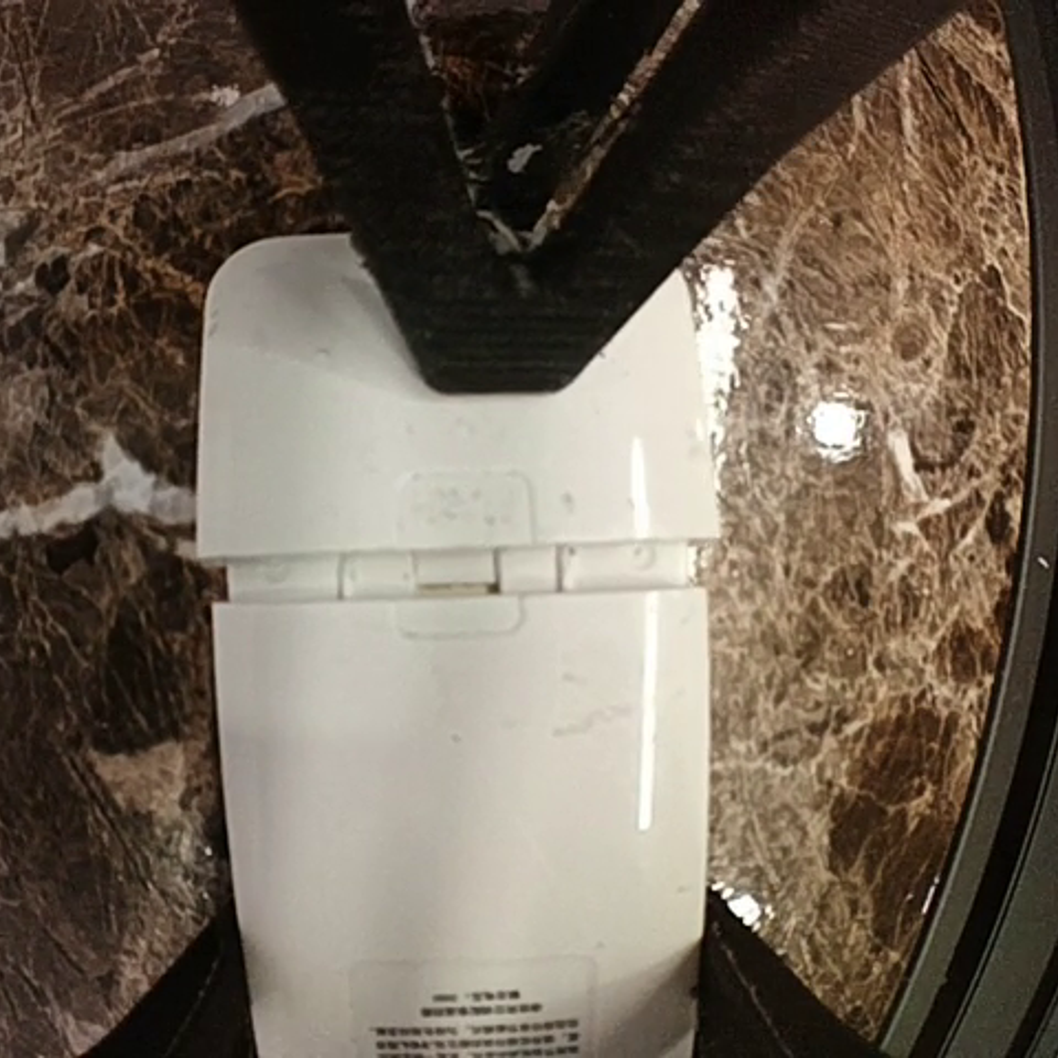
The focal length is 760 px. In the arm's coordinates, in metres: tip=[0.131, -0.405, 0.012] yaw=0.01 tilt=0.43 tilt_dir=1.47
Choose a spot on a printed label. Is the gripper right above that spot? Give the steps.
Printed label: at (466, 1026)
Spot straight below the gripper: (475, 932)
Gap right in the image ≈ -0.002 m
Gap up in the image ≈ -0.003 m
Image right, in the arm's axes = (cos(yaw), sin(yaw)) = (cos(0.01), sin(0.01)) = (1.000, 0.010)
Image up, in the arm's axes = (-sin(yaw), cos(yaw)) = (-0.010, 1.000)
Move = gap right × image right + gap up × image up = -0.002 × (1.000, 0.010) + (-0.003) × (-0.010, 1.000) = (-0.002, -0.003) m
Target = tip + move = (0.131, -0.405) + (-0.002, -0.003) = (0.129, -0.408) m
Distance to move = √((-0.002)² + (-0.003)²) = 0.004 m
Lined up (within 0.02 m)? 0.004 < 0.02, so yes
